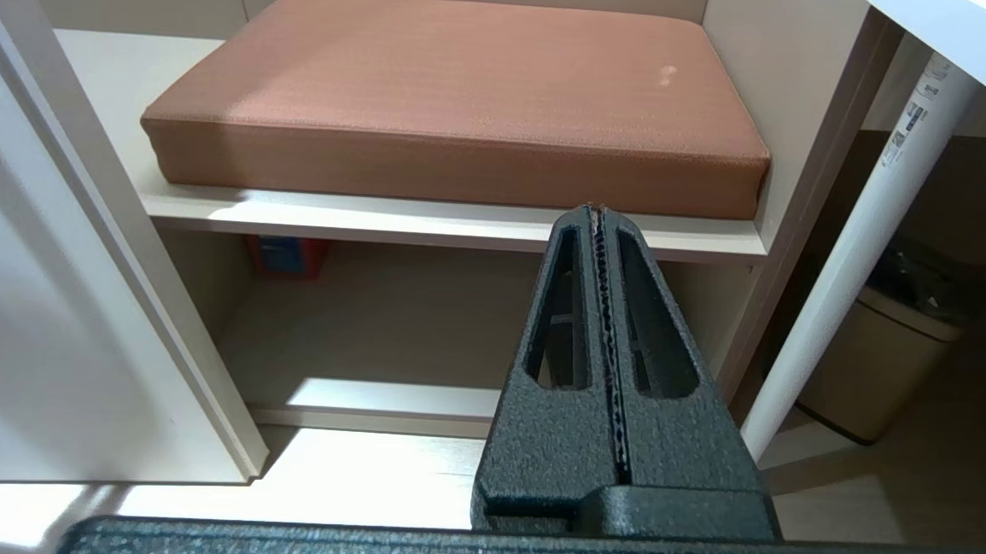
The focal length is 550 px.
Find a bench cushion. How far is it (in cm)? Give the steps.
Position in the image: (462, 90)
Edges: (174, 83), (751, 119)
Span in pixels = √((751 - 174)² + (119 - 83)²) = 578 px
True span ≈ 67.0 cm
Depth = focal length · true span / span in pixels = 550 · 67.0 / 578 = 63.8 cm
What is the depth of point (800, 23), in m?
0.549
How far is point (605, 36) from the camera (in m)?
0.811
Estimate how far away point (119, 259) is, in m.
0.518
